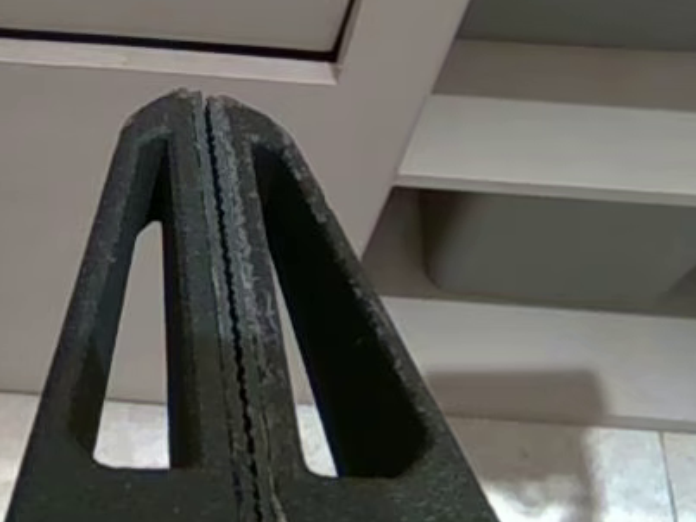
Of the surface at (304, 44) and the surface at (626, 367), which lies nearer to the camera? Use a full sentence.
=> In the comparison between the surface at (304, 44) and the surface at (626, 367), the closer to the camera is the surface at (304, 44).
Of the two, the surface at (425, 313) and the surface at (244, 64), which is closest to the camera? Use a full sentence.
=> When the surface at (425, 313) and the surface at (244, 64) are compared by distance to the camera, the closer is the surface at (244, 64).
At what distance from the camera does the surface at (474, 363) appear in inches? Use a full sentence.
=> The z-distance from the camera to the surface at (474, 363) is 46.9 inches.
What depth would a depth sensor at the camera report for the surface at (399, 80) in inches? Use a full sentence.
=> The z-distance from the camera to the surface at (399, 80) is 25.9 inches.
